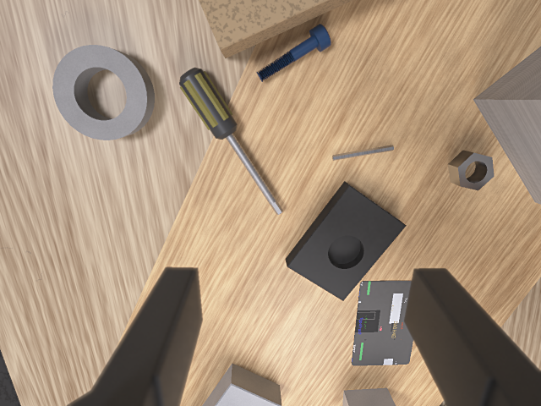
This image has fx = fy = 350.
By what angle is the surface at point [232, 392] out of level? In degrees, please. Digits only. 1
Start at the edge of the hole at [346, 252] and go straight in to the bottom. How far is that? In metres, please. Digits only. 0.009
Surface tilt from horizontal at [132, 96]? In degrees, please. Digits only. 0
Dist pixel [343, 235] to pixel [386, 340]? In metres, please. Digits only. 0.118
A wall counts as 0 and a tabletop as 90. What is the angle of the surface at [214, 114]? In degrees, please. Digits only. 83
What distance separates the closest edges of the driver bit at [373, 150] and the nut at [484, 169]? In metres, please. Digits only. 0.046
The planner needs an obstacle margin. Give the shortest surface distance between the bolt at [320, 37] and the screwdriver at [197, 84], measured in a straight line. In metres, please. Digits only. 0.028
